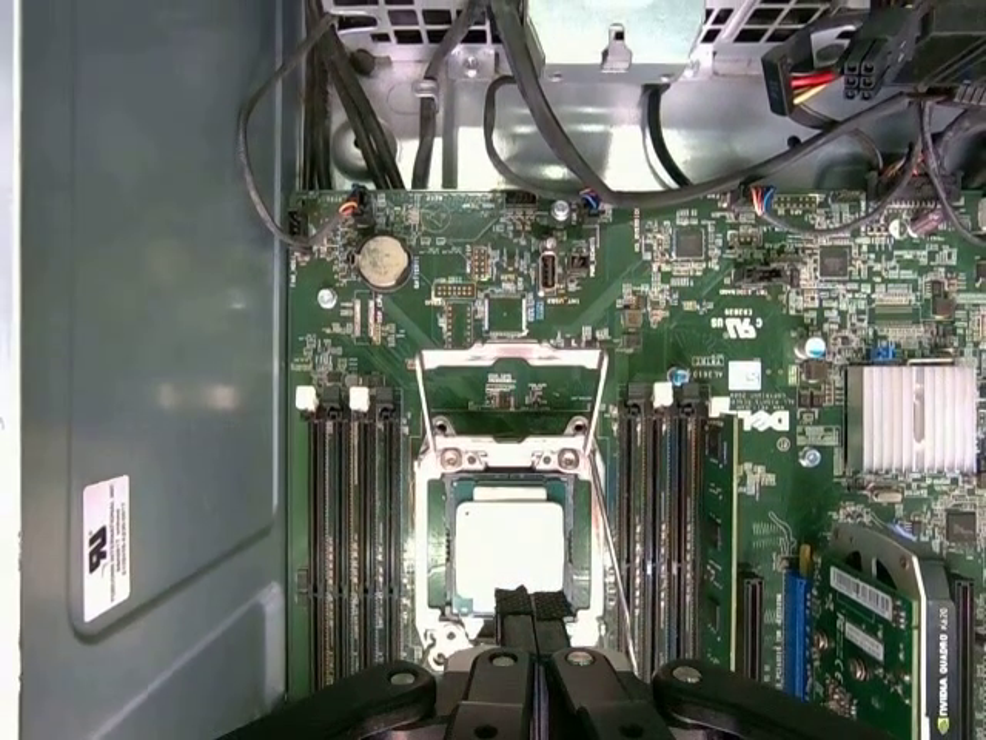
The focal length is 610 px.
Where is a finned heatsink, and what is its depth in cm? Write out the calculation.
Position in the image: (909, 412)
Endpoints: (912, 364), (912, 472)
Span in the image = 472 - 364 = 108 px
Real span ≈ 4.2 cm
Distance from the camera = focal length · real span / span in the image = 610 · 4.2 / 108 = 23.7 cm
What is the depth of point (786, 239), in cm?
24.4
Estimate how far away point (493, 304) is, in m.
0.25
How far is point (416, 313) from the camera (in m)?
0.25
